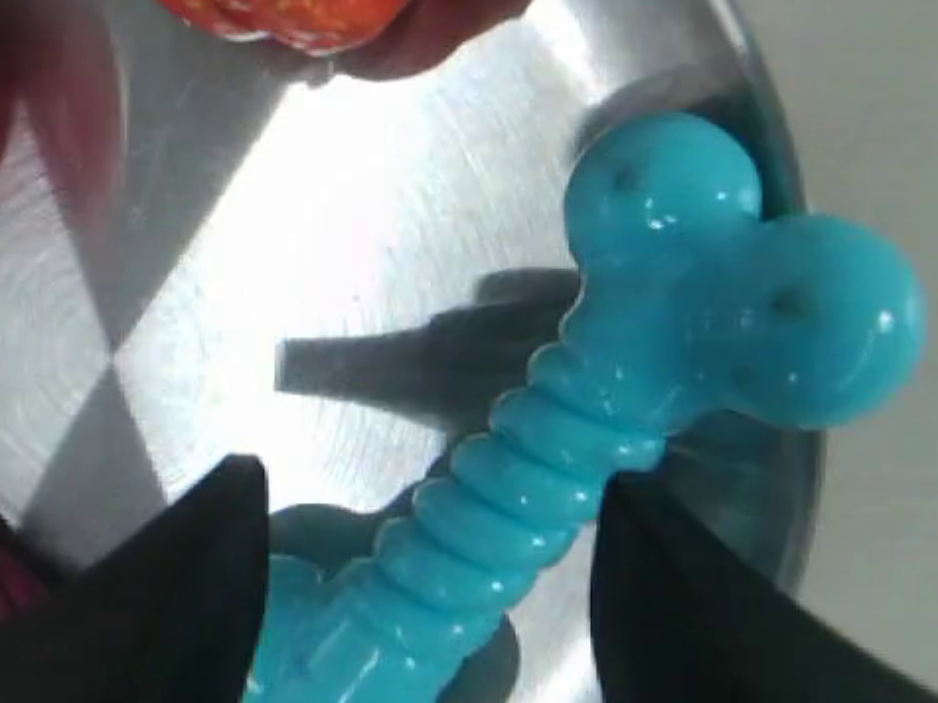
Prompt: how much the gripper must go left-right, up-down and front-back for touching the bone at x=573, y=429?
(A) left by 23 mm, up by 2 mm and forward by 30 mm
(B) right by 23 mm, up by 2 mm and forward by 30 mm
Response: B

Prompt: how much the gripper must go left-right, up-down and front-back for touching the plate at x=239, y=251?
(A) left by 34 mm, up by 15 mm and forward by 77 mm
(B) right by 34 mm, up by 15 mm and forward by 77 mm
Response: A

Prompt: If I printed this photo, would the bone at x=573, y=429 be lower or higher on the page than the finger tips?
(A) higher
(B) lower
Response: A

